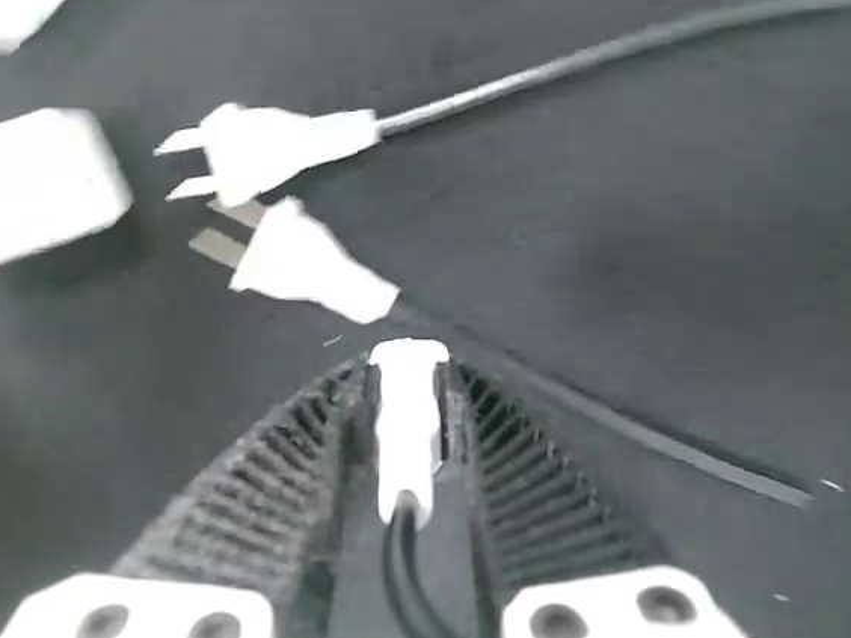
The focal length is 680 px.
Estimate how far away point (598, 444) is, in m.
0.196
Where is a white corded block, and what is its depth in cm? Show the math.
Pixel: (50, 186)
Edges: (14, 120), (55, 244)
Size in pixels = √((55 − 14)² + (244 − 120)²) = 131 px
Real size ≈ 3.1 cm
Distance from the camera = focal length × real size ÷ size in pixels = 680 × 3.1 ÷ 131 = 16.1 cm
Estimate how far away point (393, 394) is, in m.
0.125
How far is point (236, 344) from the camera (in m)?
0.197
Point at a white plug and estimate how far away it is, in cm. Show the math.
Pixel: (258, 147)
Edges: (249, 109), (281, 181)
Size in pixels = √((281 − 249)² + (181 − 109)²) = 79 px
Real size ≈ 2.0 cm
Distance from the camera = focal length × real size ÷ size in pixels = 680 × 2.0 ÷ 79 = 17.2 cm
